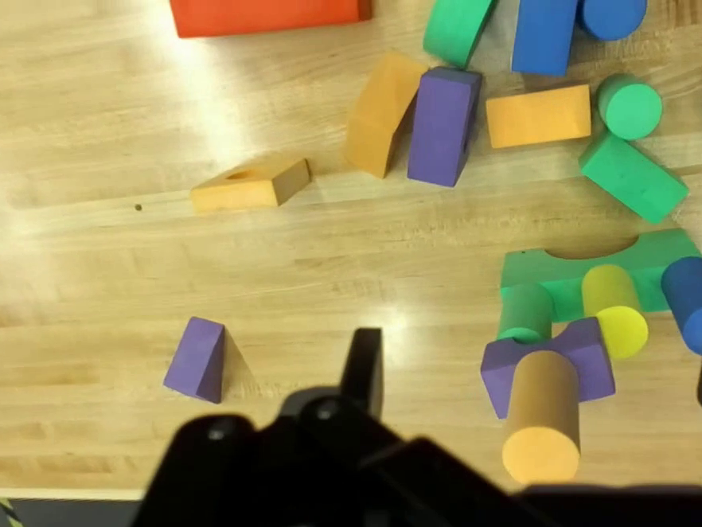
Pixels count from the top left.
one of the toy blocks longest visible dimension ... 0.076m.
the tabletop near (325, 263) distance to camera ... 0.556m.
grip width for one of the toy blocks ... 0.037m.
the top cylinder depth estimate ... 0.286m.
